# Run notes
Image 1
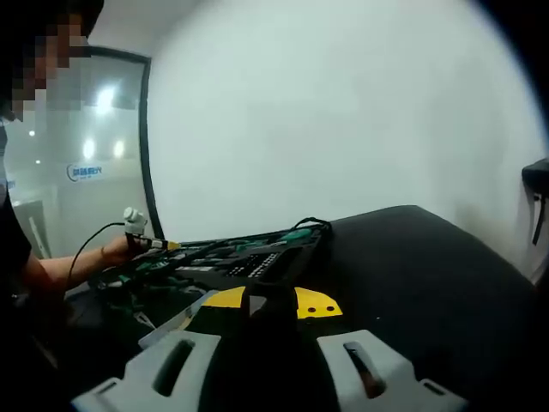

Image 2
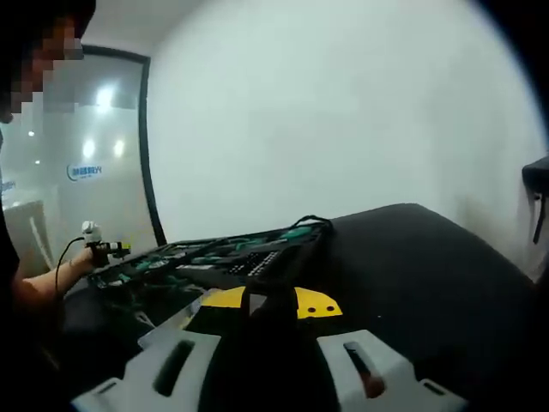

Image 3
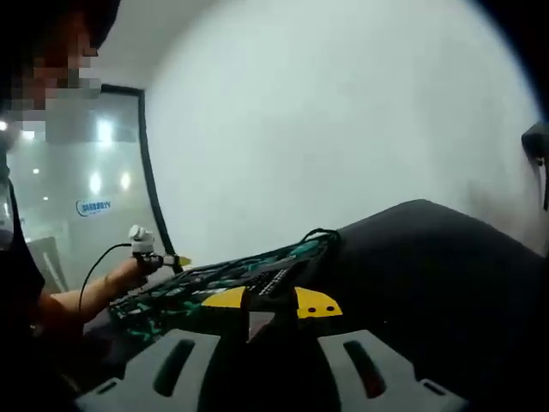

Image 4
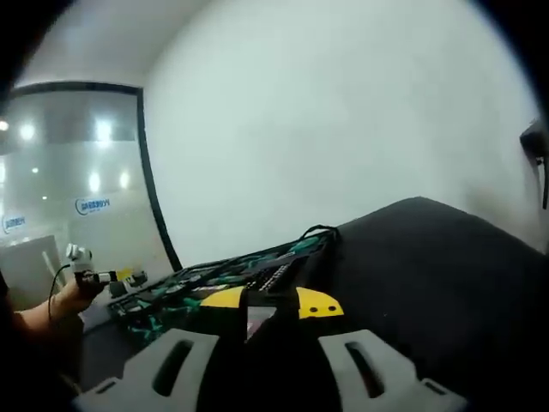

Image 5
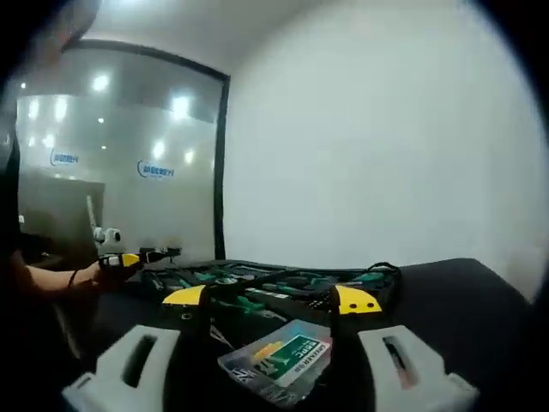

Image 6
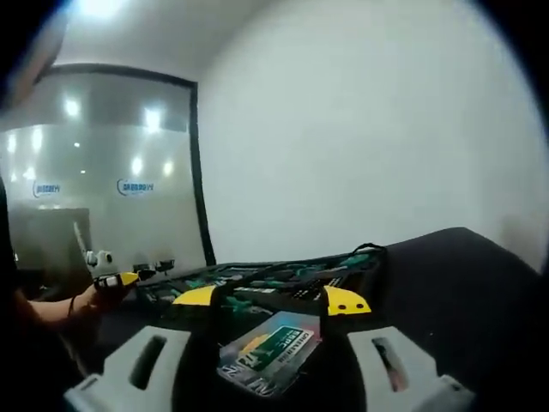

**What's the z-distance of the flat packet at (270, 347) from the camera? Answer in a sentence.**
Measured from the camera, the flat packet at (270, 347) is 4.7 in away.

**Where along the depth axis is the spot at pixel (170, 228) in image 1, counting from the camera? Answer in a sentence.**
The spot at pixel (170, 228) in image 1 lies at roughly 36.4 in from the camera.

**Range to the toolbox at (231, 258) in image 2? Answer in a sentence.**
Looking through the camera, the toolbox at (231, 258) in image 2 is about 11.4 in away.

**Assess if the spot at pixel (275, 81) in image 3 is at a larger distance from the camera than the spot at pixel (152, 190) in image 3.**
no

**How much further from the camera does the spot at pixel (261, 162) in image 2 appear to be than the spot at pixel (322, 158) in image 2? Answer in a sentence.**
The extra depth of the spot at pixel (261, 162) in image 2 over the spot at pixel (322, 158) in image 2 is 3.6 in.

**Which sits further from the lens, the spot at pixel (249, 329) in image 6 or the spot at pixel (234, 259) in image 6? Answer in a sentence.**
Between the spot at pixel (234, 259) in image 6 and the spot at pixel (249, 329) in image 6, the more distant from the lens is the spot at pixel (234, 259) in image 6.

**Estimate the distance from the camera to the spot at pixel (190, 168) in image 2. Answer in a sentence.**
In camera coordinates, the spot at pixel (190, 168) in image 2 has a depth of 30.6 in.

